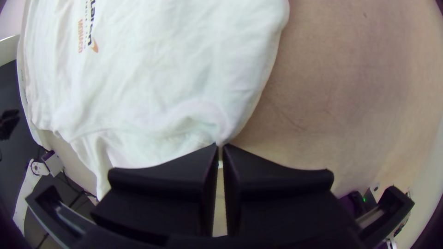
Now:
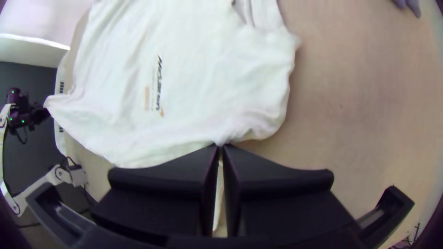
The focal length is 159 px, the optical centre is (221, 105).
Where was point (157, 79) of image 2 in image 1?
[90, 4]
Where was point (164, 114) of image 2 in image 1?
[99, 48]
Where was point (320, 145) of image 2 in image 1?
[343, 66]
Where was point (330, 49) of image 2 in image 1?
out of view
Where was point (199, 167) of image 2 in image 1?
on the gripper
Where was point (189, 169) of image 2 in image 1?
on the gripper
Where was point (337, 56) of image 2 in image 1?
out of view
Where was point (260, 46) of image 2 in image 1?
out of view
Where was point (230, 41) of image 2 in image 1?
out of view
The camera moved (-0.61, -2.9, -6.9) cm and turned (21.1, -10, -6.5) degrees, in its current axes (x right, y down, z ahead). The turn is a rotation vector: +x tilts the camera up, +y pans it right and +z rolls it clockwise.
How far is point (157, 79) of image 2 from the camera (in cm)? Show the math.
Match in image 1: (90, 4)
Lens distortion: too large to triangulate
Depth by eye: about 20.9 cm
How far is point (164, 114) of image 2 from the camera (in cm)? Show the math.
Match in image 1: (99, 48)
Lens distortion: too large to triangulate
Depth by eye: about 20.0 cm
